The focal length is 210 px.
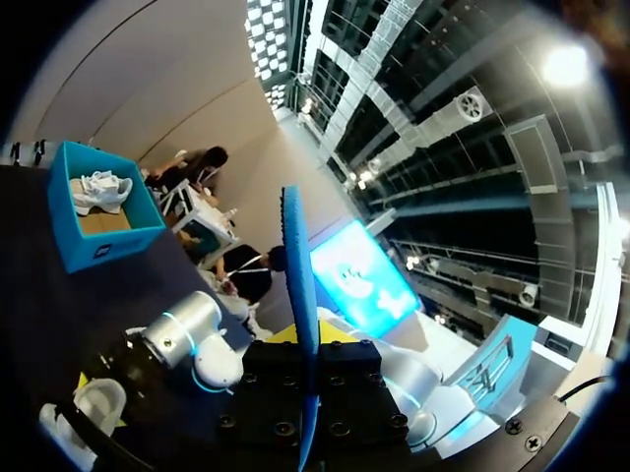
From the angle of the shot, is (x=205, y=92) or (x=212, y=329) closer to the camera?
(x=212, y=329)

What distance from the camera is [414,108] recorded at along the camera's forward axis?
3775mm

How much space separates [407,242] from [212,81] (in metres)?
7.465

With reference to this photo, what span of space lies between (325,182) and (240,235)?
3.648 feet

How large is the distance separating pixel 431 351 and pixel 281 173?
3.102 m

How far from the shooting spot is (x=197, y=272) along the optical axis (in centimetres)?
86.8

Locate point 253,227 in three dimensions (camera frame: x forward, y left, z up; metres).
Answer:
(2.150, 0.634, 0.140)

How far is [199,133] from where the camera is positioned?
6.031 ft

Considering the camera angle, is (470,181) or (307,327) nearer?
(307,327)

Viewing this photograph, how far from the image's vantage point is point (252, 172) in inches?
87.22

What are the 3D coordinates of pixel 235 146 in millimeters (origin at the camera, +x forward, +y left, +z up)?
(2211, 935, 1146)

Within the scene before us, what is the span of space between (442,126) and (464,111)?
62.3cm

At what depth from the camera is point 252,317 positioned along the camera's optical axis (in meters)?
1.683

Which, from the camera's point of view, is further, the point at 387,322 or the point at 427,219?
the point at 427,219

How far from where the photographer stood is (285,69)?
5197mm

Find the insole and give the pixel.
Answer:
[298, 295]

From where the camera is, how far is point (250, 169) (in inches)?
87.27

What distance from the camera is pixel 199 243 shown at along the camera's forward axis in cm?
166.4
